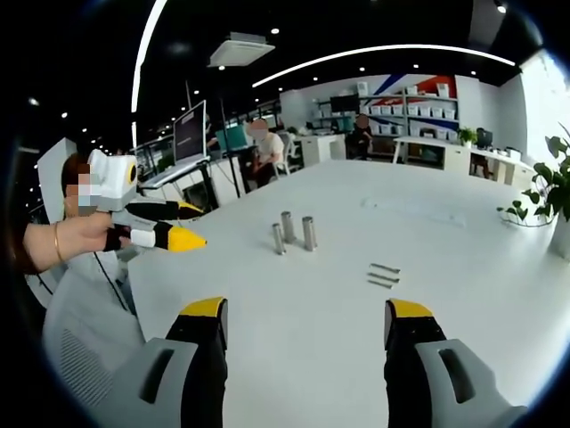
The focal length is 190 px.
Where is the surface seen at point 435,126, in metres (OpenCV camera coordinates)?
(3.585, -2.374, 3.476)

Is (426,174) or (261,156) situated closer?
(426,174)

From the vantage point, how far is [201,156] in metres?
0.654

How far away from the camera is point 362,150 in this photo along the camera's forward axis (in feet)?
12.900

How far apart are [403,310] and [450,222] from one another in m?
0.427

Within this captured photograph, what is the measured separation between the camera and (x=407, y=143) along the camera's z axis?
3884 mm

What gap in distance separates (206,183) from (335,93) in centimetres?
552.1

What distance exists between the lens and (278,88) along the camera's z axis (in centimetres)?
514.0

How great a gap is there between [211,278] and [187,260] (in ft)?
0.354

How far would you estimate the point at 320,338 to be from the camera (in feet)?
0.640

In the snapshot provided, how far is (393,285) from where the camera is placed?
246 millimetres

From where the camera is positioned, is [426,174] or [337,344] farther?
[426,174]

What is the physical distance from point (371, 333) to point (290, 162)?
379.8cm

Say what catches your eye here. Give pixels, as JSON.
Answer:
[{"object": "curved ceiling light strip", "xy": [393, 47]}]

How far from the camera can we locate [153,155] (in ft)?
11.232

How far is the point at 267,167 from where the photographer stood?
2.398 metres

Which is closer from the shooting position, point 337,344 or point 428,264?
point 337,344

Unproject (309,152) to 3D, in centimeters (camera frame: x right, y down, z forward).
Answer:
(25.8, -130.1, 357.0)
